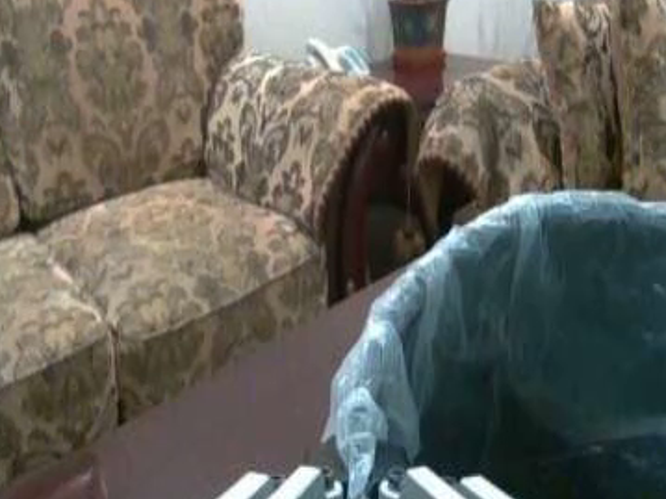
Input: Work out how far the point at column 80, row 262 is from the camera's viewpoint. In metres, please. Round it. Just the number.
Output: 1.4
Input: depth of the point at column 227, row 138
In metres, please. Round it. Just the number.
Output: 1.8
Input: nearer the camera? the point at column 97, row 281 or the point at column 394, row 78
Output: point at column 97, row 281
